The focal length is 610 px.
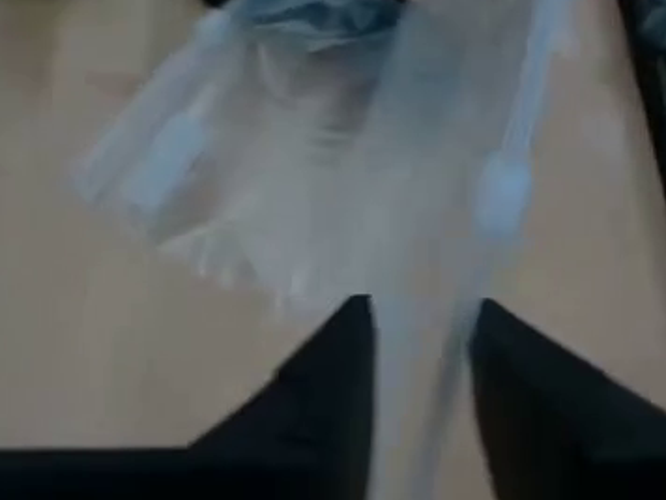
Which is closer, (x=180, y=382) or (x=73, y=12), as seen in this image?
(x=180, y=382)

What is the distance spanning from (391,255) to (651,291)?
5.97 inches

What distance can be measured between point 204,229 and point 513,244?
0.16 meters

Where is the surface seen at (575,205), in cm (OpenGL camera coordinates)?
(13.8, 2.6, -33.9)

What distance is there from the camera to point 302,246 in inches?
11.70

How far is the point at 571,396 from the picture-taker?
68 millimetres

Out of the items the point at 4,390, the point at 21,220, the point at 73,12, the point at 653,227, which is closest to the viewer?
the point at 4,390

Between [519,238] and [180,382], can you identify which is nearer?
[180,382]

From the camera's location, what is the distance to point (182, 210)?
0.951 ft

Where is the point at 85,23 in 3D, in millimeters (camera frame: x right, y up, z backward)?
(-127, 116, -310)

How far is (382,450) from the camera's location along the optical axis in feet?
0.90

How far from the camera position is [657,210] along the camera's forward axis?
13.76 inches

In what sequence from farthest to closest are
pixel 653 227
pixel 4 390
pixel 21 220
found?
1. pixel 653 227
2. pixel 21 220
3. pixel 4 390

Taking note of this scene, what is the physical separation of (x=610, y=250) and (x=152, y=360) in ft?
0.81

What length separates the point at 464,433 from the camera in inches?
11.23

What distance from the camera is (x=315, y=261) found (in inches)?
11.66

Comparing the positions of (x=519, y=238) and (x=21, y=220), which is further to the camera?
(x=519, y=238)

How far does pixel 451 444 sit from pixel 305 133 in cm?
16.8

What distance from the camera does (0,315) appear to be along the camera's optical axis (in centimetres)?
26.0

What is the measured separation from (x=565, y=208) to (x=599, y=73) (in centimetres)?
10.4

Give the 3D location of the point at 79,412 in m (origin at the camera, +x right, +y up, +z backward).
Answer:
(-0.103, -0.066, -0.255)

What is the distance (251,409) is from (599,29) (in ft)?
1.32

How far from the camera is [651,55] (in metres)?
0.37
